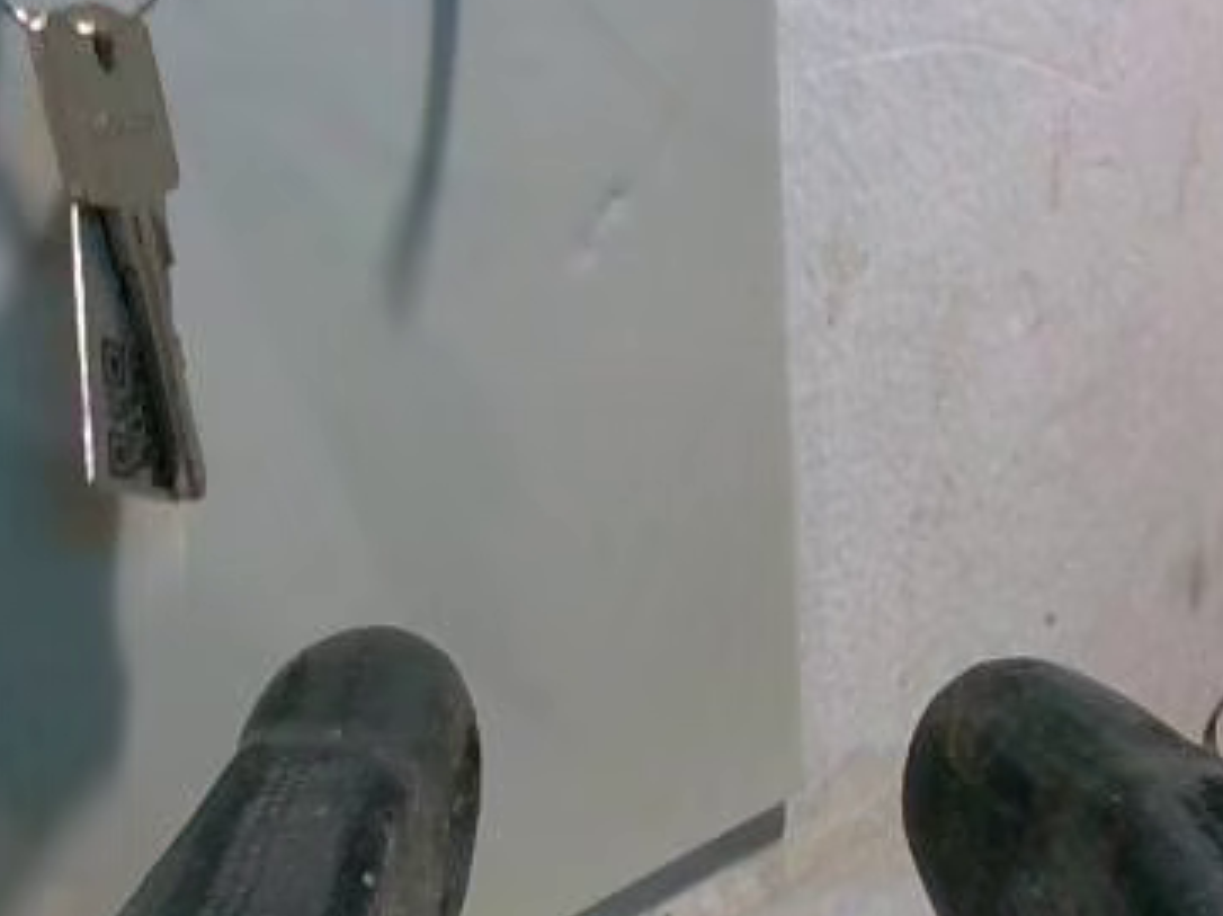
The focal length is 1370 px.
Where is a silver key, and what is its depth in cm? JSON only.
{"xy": [92, 55], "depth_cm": 14.2}
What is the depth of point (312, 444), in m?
0.183
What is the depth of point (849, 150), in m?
0.253
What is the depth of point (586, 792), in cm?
23.3
